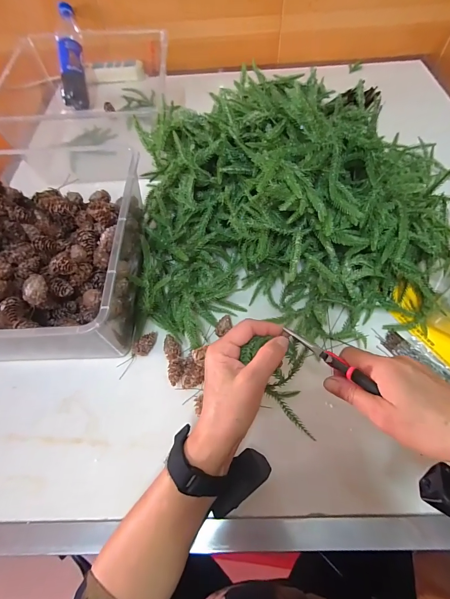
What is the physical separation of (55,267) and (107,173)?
35.1 cm

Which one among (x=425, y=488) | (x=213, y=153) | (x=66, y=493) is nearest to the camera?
(x=425, y=488)

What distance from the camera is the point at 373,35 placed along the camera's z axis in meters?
0.810

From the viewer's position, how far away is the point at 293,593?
36.9 centimetres

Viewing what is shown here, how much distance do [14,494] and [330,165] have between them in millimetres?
563

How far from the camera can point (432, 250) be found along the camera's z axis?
16.49 inches

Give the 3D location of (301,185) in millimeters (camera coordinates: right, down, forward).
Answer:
(97, -145, 379)

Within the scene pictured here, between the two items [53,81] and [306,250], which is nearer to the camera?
[306,250]

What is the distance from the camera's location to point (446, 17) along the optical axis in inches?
29.64

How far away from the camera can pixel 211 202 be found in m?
0.440

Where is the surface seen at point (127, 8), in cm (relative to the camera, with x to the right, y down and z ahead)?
(-23.9, -72.0, 72.3)

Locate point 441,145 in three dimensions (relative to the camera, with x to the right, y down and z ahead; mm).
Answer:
(480, -343, 666)

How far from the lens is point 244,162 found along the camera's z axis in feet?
1.443

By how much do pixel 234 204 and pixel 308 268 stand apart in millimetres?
143

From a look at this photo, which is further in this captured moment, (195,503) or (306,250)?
(306,250)

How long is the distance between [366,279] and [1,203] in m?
0.528

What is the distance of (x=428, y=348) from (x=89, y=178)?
0.681 meters

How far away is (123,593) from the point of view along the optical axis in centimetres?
26.1

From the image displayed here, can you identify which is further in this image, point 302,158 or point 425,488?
point 302,158

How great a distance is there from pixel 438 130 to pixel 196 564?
98.6cm

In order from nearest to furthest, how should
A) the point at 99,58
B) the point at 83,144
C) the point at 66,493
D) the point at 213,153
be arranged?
the point at 66,493 < the point at 213,153 < the point at 83,144 < the point at 99,58

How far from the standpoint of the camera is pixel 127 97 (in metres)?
0.715

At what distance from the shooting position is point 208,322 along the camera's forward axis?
446 millimetres
